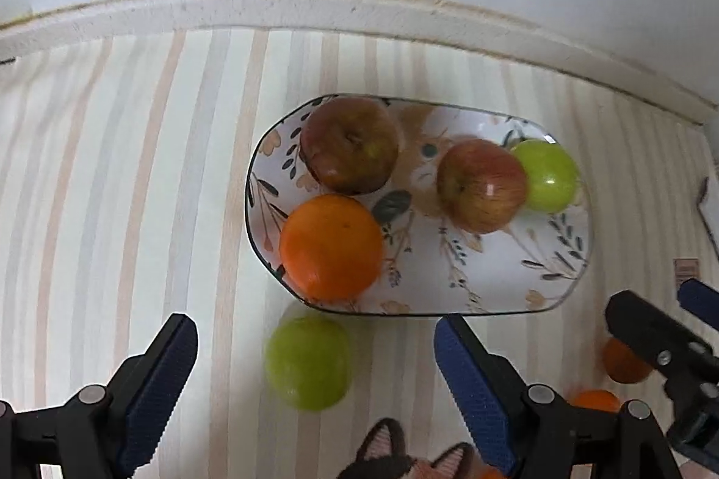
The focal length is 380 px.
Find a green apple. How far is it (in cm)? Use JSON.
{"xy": [550, 176], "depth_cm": 23.5}
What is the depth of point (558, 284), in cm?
24.7
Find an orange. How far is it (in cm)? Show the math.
Pixel: (331, 246)
Edges: (331, 193), (331, 304)
Size in the image = 304 - 193 = 111 px
Actual size ~ 6.6 cm
Depth = focal length * actual size / size in the image = 380 * 6.6 / 111 = 22.6 cm
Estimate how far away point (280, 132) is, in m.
0.263
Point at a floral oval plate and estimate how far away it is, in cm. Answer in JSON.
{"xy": [525, 285], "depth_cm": 25.5}
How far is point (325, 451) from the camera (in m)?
0.232
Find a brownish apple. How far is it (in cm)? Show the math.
Pixel: (350, 144)
Edges: (300, 146), (400, 146)
Size in the image = 400 - 300 = 100 px
Actual size ~ 6.2 cm
Depth = focal length * actual size / size in the image = 380 * 6.2 / 100 = 23.6 cm
